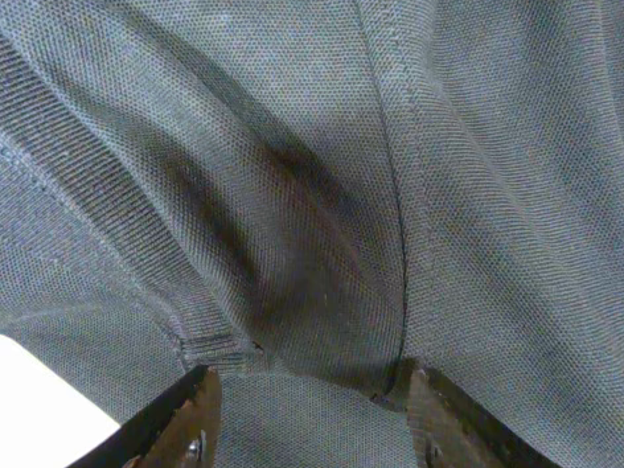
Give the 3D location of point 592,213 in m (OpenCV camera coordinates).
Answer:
(0.076, -0.006, 0.114)

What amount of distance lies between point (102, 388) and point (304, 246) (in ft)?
0.263

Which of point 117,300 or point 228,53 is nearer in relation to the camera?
point 228,53

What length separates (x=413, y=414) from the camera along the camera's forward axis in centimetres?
9.3

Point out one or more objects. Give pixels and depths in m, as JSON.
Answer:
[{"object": "knit fabric", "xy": [331, 154], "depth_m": 0.107}]

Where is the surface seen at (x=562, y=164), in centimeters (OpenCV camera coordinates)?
(6.7, -1.9, 11.4)

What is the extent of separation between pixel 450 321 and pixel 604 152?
62 mm

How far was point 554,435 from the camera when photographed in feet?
0.383

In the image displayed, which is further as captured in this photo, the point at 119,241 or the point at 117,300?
the point at 117,300

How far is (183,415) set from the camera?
7.2 centimetres

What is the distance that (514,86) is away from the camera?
0.375ft

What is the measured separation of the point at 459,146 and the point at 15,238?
0.374ft

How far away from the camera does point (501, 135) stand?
113mm

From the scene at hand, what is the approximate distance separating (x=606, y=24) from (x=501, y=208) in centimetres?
7.1

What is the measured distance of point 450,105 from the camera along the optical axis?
10.4 centimetres

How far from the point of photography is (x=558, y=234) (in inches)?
4.39

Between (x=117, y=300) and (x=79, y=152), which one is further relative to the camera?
(x=117, y=300)

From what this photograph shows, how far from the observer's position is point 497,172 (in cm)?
10.9
